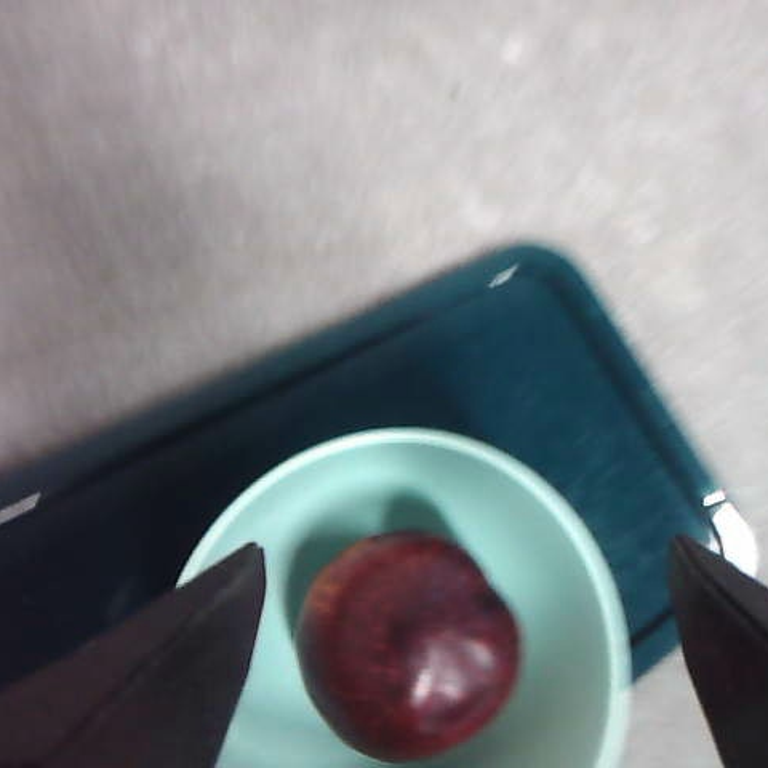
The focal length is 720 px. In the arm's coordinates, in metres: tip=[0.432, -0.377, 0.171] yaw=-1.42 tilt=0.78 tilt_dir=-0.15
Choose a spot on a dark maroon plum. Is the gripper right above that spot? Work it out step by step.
Dark maroon plum: pixel (407, 645)
Where the gripper would land: (389, 602)
Gap right in the image ≈ 0.004 m
Gap up in the image ≈ -0.011 m
Image right, in the arm's axes = (cos(yaw), sin(yaw)) = (cos(-1.42), sin(-1.42)) = (0.150, -0.989)
Image up, in the arm's axes = (-sin(yaw), cos(yaw)) = (0.989, 0.150)
Move = gap right × image right + gap up × image up = 0.004 × (0.150, -0.989) + (-0.011) × (0.989, 0.150) = (-0.010, -0.006) m
Target = tip + move = (0.432, -0.377) + (-0.010, -0.006) = (0.422, -0.383) m
Length of the move = √((-0.010)² + (-0.006)²) = 0.012 m
Lined up (within 0.02 m)? 0.012 < 0.02, so yes
